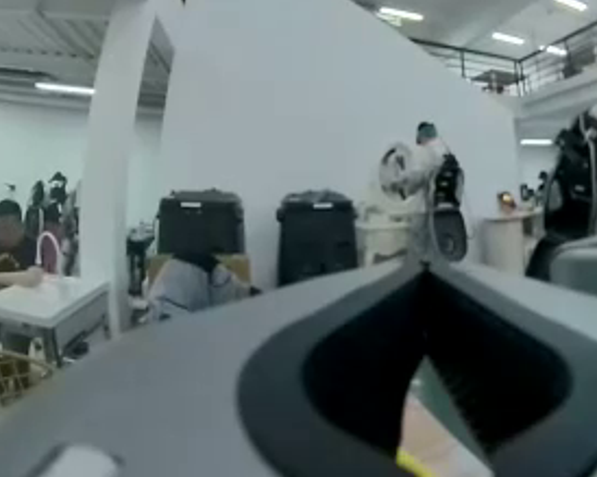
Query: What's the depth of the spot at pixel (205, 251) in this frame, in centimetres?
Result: about 240.1 centimetres
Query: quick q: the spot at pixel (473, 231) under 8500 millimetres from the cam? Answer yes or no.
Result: yes
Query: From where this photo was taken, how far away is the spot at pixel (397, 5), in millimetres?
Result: about 6262 millimetres
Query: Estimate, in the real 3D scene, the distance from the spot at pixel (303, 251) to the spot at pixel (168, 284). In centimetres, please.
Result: about 102.3 centimetres
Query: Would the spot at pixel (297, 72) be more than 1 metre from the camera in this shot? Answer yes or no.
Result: yes
